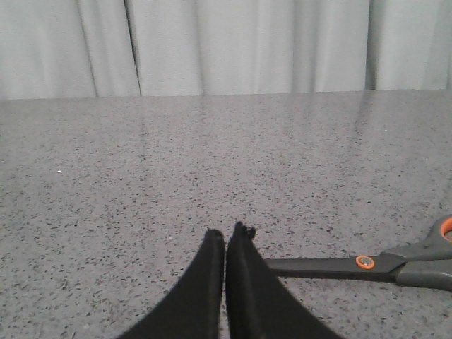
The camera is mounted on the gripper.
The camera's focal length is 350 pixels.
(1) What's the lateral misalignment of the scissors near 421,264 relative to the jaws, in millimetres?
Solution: 120 mm right
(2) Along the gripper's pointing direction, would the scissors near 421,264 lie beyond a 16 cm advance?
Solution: no
